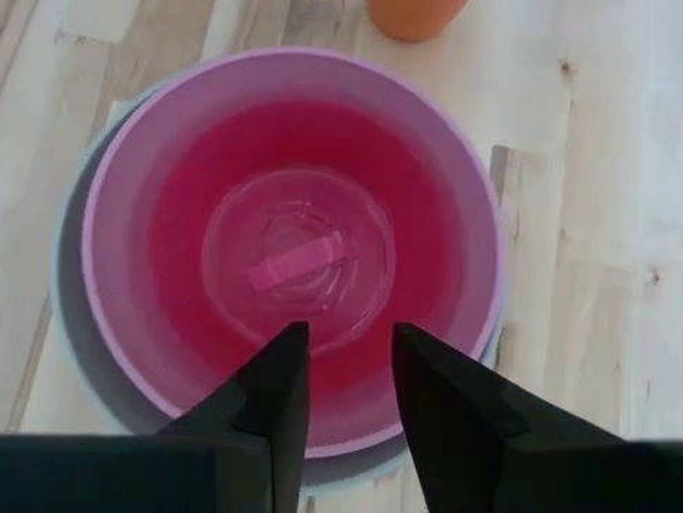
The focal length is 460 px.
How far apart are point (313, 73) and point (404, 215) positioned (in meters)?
0.07

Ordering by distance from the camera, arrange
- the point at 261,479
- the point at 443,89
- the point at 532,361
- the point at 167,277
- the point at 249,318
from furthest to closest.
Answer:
the point at 443,89, the point at 532,361, the point at 249,318, the point at 167,277, the point at 261,479

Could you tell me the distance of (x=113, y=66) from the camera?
26.0cm

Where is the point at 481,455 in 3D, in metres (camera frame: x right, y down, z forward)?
(0.019, 0.028, 0.065)

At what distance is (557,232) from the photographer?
0.27 metres

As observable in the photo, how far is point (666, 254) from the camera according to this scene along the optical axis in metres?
0.28

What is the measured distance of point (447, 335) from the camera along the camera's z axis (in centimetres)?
17.1

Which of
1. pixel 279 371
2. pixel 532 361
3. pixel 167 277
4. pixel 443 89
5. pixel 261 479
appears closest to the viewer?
pixel 261 479

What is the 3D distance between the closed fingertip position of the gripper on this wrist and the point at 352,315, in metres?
0.11

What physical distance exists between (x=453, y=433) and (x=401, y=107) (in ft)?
0.47

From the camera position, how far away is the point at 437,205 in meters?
0.19

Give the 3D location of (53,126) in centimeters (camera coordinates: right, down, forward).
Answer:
(-16.5, -7.4, 25.1)

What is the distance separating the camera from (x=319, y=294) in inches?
8.77

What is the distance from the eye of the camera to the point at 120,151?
16.1 centimetres

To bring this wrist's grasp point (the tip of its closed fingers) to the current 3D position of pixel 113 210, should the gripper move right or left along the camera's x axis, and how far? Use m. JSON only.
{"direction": "left", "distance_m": 0.085}

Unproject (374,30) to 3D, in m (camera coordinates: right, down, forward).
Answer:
(0.020, -0.137, 0.282)

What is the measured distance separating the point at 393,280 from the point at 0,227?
0.21 meters

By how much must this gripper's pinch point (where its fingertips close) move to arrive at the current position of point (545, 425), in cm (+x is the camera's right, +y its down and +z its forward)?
(2.5, 0.3, -4.7)

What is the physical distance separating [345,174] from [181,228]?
81mm

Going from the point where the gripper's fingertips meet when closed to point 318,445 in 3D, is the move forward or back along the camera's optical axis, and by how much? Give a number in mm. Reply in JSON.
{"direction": "forward", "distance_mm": 38}

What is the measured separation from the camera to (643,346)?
26.5cm

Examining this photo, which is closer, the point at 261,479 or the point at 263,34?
the point at 261,479

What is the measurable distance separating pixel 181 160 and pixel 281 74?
53 mm

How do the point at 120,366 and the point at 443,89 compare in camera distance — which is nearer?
the point at 120,366

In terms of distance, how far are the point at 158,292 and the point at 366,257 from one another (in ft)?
0.33

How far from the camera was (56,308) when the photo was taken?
0.504 ft

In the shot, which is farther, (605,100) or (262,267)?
(605,100)
